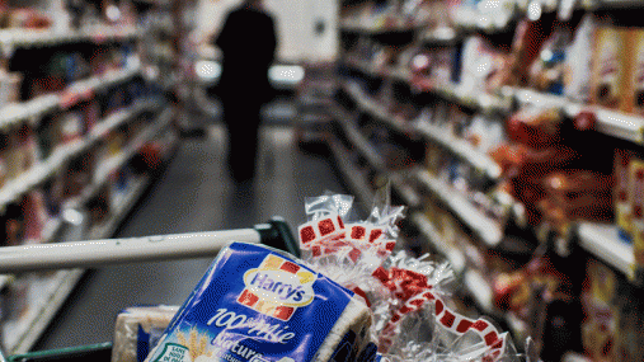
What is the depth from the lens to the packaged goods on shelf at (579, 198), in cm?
265.2
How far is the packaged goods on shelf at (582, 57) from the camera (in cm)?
267.2
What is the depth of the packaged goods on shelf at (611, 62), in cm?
244.5
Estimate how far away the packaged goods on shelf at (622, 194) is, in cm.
241.2
